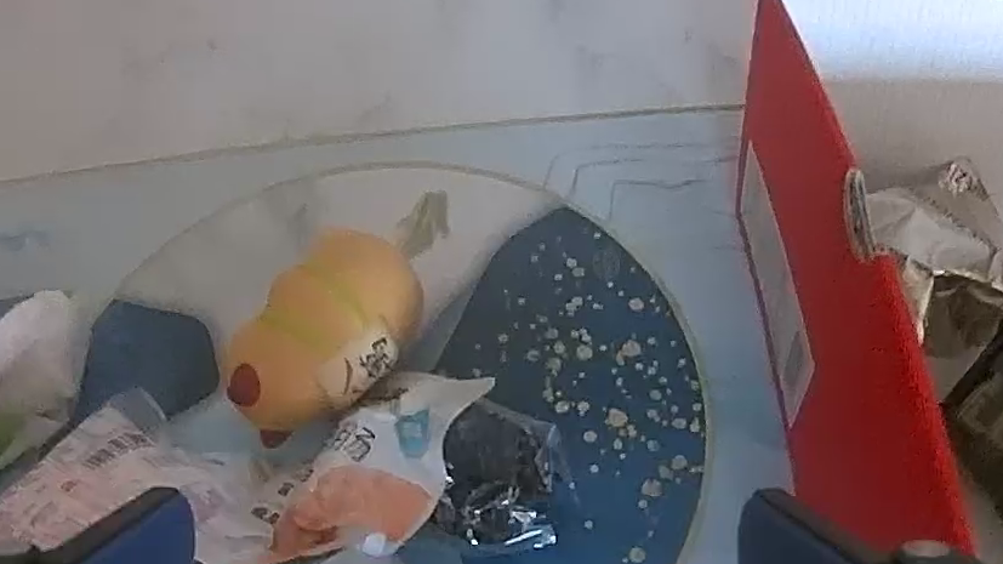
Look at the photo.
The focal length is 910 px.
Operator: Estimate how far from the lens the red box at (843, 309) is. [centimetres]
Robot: 22.1 centimetres
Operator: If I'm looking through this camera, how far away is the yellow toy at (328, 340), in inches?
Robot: 11.0 inches
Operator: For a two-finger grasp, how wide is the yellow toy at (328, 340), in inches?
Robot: 1.9 inches
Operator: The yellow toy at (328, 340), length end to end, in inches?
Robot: 2.9 inches
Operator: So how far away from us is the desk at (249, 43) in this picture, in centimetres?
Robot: 45.8 centimetres
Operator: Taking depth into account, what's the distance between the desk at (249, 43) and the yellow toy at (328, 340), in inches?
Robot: 9.5 inches
